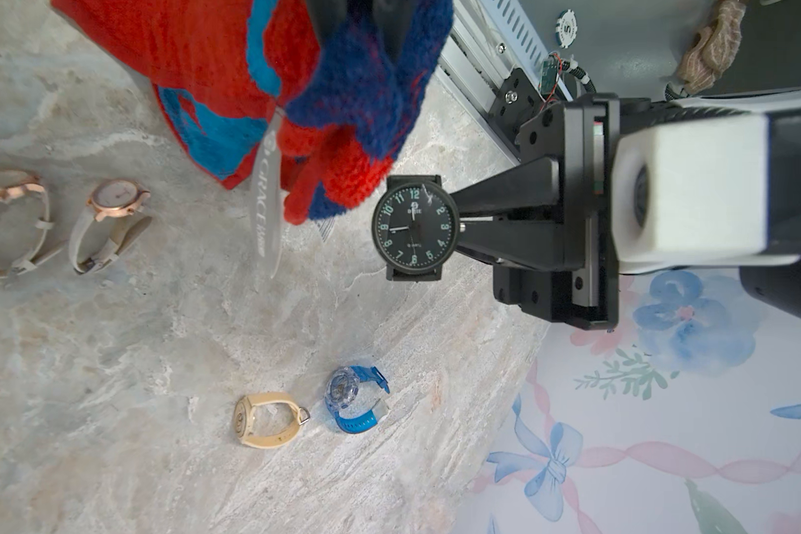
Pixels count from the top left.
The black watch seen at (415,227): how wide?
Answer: I'd put it at 39 mm.
